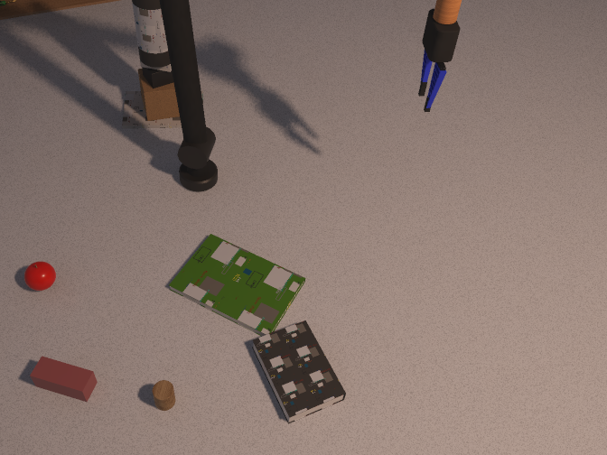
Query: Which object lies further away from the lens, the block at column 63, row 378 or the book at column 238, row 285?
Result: book
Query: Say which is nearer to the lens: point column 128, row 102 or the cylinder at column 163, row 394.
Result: cylinder at column 163, row 394
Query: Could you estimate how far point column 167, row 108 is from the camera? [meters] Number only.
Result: 1.59
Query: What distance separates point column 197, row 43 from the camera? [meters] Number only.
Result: 1.86
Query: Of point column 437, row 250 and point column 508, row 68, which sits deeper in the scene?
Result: point column 508, row 68
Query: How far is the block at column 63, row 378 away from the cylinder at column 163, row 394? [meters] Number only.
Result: 0.19
